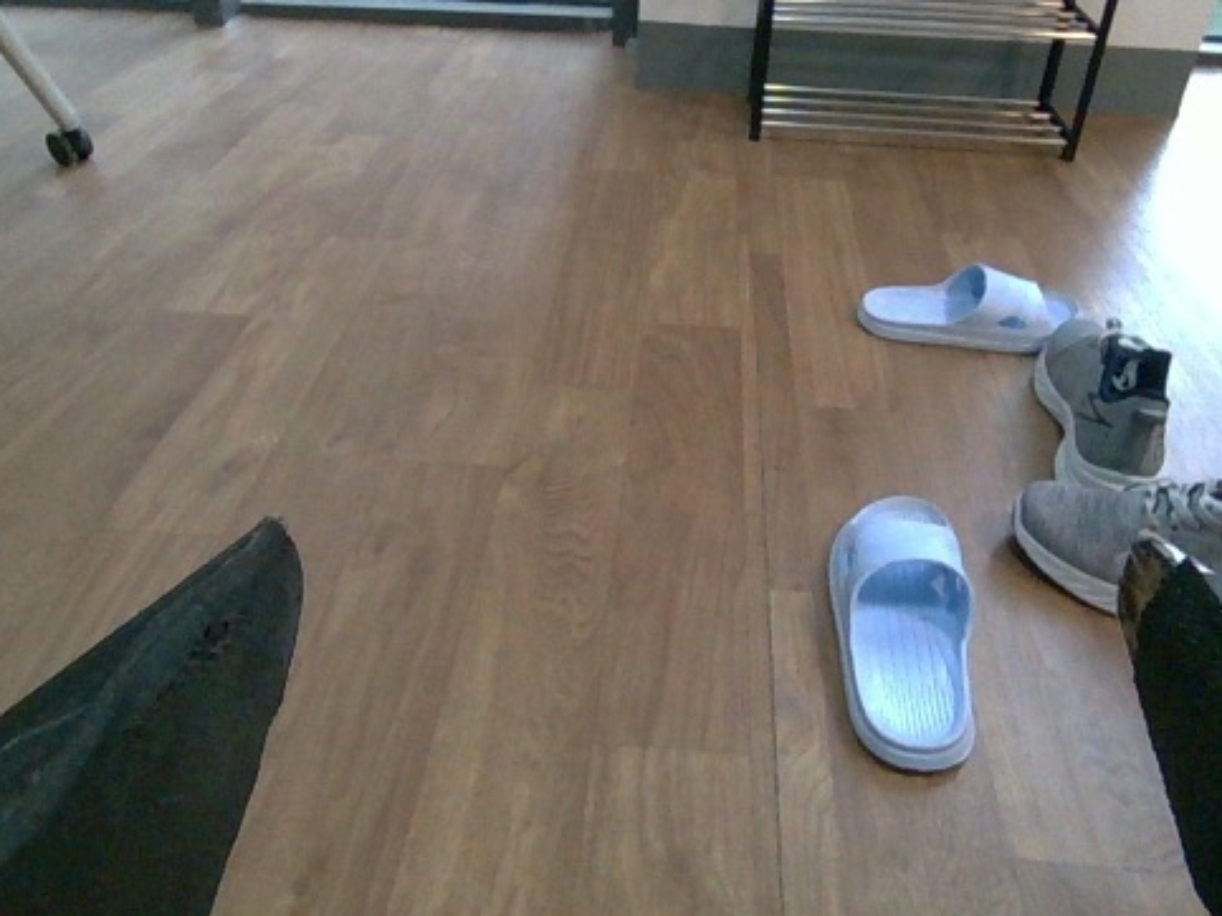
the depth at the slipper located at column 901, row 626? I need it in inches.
Around 28.9 inches.
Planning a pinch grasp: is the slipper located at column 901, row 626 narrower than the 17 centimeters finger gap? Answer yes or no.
Yes.
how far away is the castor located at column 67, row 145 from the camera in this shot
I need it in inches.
Maybe 58.6 inches.
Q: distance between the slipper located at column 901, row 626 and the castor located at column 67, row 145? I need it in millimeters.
Approximately 1363 millimeters.
